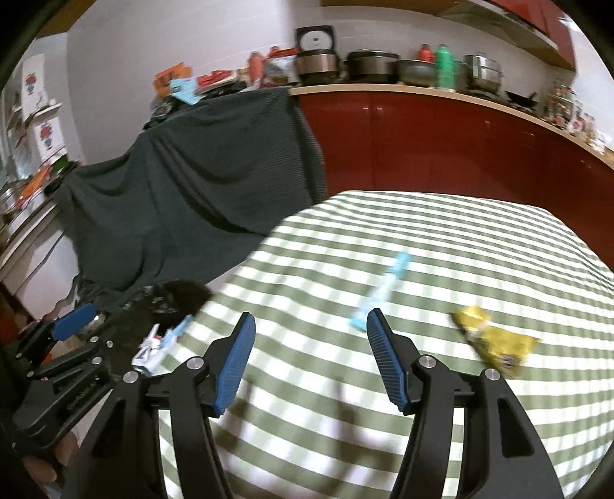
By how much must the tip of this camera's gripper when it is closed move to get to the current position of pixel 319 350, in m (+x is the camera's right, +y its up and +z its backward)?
(0.006, -0.037, -0.050)

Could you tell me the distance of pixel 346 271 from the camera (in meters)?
0.240

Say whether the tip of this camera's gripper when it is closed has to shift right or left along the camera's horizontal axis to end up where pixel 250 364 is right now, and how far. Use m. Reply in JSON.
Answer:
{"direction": "left", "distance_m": 0.049}

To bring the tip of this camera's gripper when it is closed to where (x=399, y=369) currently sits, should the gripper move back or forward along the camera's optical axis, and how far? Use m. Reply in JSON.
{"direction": "back", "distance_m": 0.055}

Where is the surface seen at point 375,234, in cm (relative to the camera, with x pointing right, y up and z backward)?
(8.2, 3.0, -28.6)

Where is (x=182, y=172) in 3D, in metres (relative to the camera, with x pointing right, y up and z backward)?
(-0.748, 0.501, -1.176)

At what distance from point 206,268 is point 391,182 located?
1123mm

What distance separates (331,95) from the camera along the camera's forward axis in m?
0.944

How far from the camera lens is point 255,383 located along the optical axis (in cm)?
15.7

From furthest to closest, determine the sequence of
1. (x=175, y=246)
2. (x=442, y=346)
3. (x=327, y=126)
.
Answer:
1. (x=175, y=246)
2. (x=327, y=126)
3. (x=442, y=346)

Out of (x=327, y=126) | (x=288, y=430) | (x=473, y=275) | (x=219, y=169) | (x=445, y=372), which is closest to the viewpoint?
(x=445, y=372)

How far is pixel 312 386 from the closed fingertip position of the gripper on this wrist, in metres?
0.064

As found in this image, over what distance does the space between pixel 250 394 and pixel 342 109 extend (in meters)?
1.192

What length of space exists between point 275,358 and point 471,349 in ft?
0.542

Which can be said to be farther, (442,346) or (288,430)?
(442,346)

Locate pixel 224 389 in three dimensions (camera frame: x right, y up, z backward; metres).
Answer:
(-0.030, -0.046, -0.069)

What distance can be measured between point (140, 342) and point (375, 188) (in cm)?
127.2

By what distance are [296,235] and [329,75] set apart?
117.8 cm

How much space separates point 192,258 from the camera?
126.6 centimetres

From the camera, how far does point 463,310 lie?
0.185 meters

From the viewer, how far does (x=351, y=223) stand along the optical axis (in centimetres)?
31.6

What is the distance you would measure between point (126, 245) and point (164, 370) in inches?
52.63

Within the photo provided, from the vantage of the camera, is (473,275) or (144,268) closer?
(473,275)

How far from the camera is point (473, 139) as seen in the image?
95.9 centimetres

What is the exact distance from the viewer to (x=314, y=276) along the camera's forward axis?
23.8 cm

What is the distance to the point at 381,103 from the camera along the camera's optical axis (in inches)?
37.10
